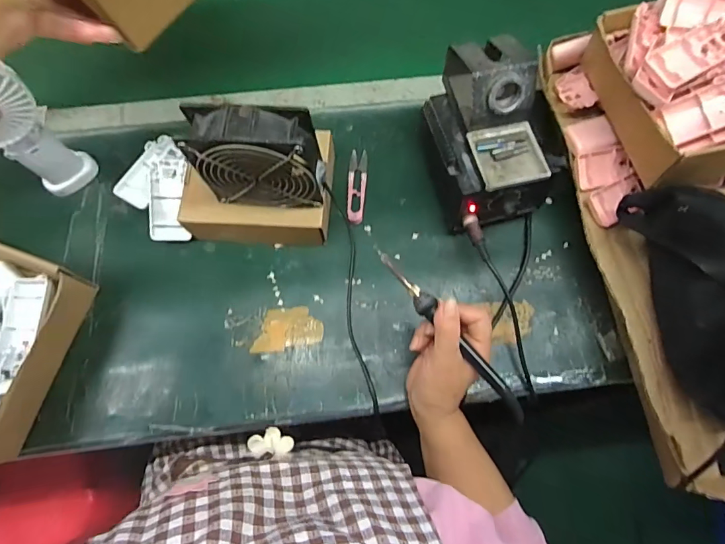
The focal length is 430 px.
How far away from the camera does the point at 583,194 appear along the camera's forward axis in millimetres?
532

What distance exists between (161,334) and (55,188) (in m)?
0.236

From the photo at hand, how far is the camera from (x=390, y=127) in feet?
1.918

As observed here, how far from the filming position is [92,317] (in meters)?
0.512

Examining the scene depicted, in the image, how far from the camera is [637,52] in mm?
469

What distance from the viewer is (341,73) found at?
2.405 feet

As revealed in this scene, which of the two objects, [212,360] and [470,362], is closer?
[470,362]

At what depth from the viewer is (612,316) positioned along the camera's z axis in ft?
1.585

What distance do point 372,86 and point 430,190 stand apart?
0.182 meters

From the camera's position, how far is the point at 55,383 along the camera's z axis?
48.8 cm

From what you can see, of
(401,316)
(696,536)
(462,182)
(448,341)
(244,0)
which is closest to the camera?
(448,341)

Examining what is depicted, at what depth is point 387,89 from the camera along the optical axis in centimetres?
61.2

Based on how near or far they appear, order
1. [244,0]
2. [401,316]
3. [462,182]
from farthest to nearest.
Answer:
[244,0]
[401,316]
[462,182]

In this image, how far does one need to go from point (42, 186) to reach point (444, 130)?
0.493 metres

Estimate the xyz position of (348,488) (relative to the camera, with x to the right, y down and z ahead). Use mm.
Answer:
(-10, 169, 335)

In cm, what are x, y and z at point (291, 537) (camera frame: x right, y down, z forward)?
(-4.4, 16.5, 26.9)

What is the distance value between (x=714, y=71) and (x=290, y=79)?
586 millimetres

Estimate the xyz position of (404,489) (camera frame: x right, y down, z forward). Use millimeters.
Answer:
(34, 174, 342)

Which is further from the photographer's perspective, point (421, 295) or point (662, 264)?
point (662, 264)

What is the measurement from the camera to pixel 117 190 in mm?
537

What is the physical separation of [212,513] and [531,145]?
44.1cm

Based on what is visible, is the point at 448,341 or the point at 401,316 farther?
the point at 401,316

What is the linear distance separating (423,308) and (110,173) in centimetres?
44.2
